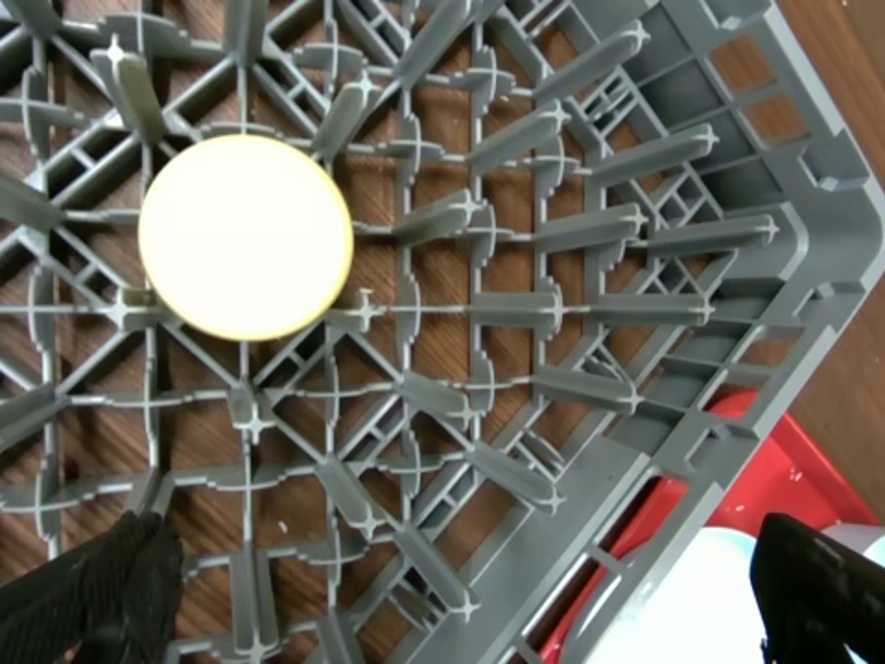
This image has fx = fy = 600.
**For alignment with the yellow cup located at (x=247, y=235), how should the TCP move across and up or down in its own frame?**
Left: 59 mm; up: 25 mm.

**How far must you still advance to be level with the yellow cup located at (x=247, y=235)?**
Around 88 mm.

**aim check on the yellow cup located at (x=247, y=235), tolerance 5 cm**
No.

